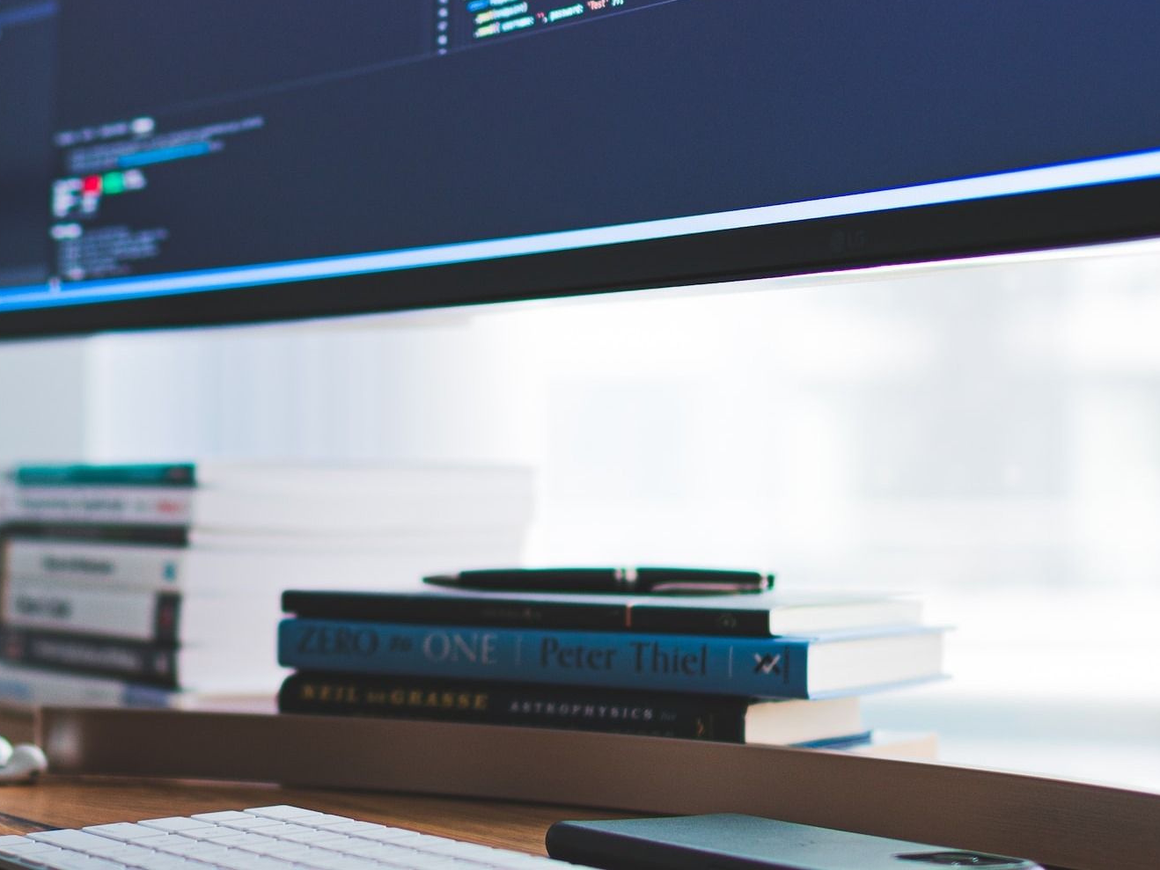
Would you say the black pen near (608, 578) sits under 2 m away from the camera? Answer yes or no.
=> yes
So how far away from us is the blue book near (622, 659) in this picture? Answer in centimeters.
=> 81.1
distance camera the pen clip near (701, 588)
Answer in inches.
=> 34.1
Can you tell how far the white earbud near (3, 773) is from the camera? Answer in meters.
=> 0.867
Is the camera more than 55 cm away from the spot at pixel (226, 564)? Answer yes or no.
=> yes
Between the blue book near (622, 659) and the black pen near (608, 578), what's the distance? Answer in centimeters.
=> 6.5
